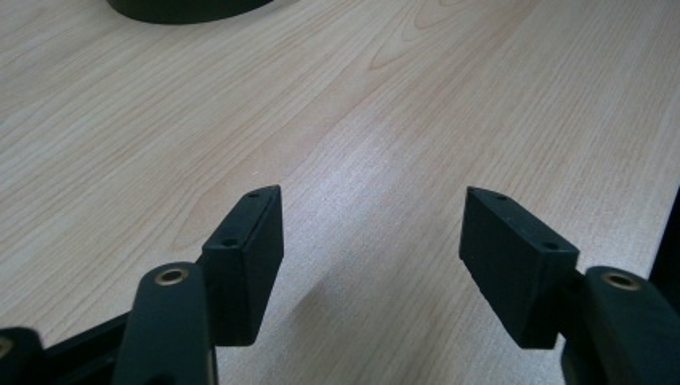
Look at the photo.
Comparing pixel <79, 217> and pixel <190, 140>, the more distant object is pixel <190, 140>.
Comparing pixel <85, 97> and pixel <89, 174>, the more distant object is pixel <85, 97>.
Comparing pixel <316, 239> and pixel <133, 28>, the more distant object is pixel <133, 28>.
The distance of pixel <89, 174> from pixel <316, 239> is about 11 centimetres.
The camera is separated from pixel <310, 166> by 15 centimetres.
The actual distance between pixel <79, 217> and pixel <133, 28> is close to 14 centimetres.
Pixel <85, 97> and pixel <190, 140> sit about 7 centimetres from each other.
